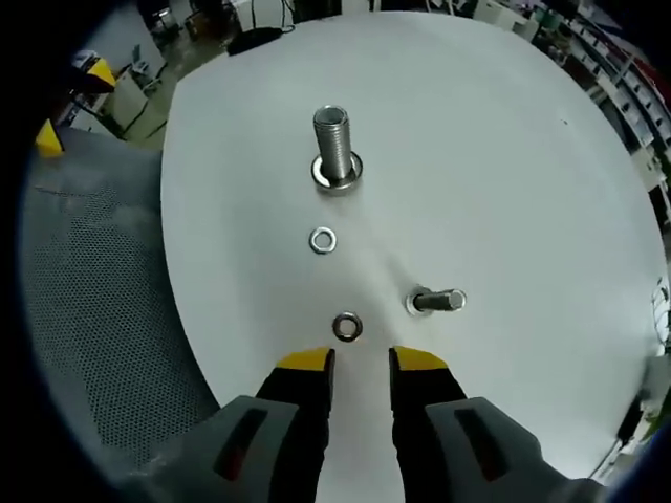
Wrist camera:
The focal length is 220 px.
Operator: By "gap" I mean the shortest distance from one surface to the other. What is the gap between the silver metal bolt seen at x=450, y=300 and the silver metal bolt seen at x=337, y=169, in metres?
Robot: 0.081 metres
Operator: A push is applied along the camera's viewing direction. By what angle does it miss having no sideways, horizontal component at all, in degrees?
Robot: 15°
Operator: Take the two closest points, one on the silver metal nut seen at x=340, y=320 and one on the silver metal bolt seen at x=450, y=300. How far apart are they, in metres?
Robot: 0.035 metres
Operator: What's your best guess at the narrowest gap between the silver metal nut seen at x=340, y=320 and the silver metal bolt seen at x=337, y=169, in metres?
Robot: 0.078 metres
